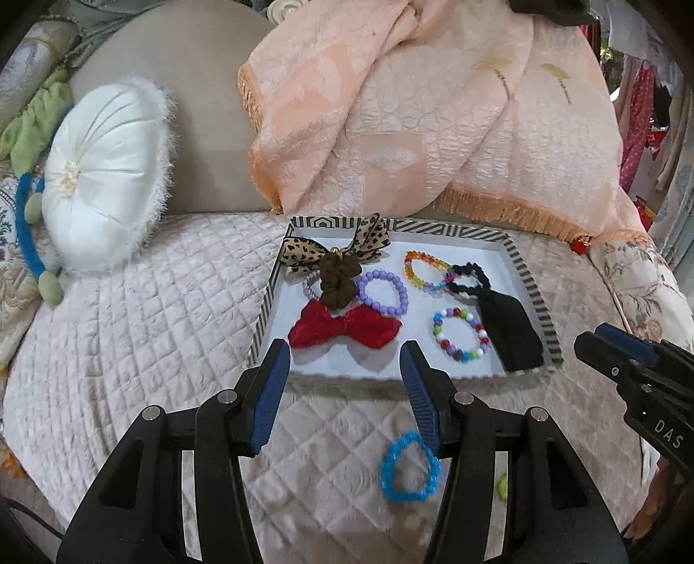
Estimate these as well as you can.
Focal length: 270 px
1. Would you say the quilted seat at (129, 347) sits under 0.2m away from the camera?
No.
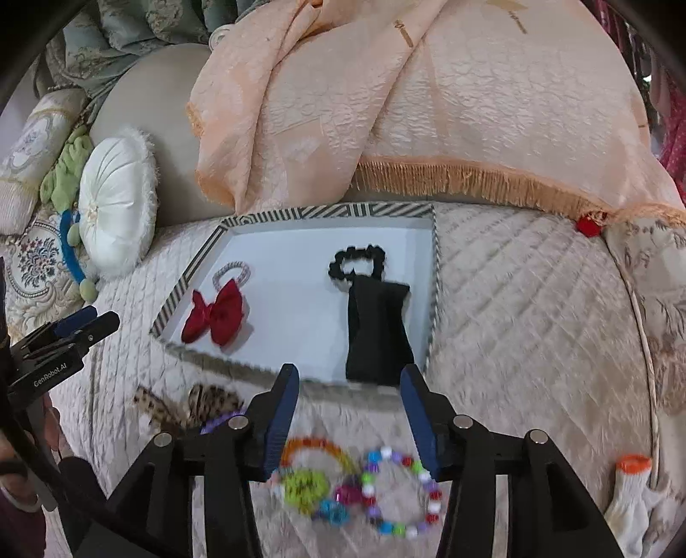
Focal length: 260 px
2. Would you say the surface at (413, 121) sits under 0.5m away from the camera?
Yes.
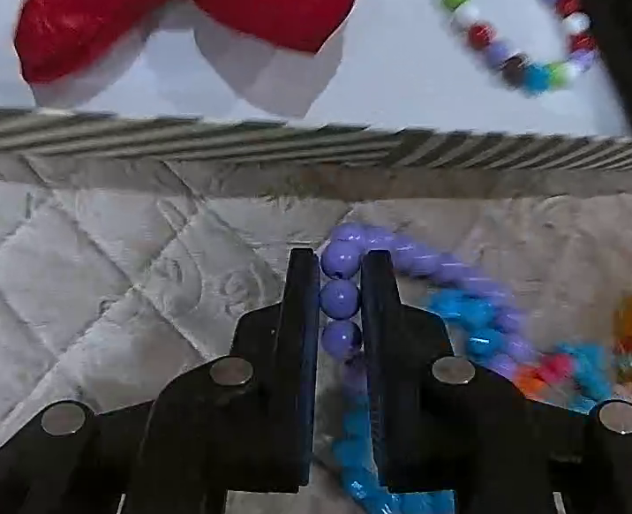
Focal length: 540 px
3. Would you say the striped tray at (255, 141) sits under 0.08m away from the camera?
No.
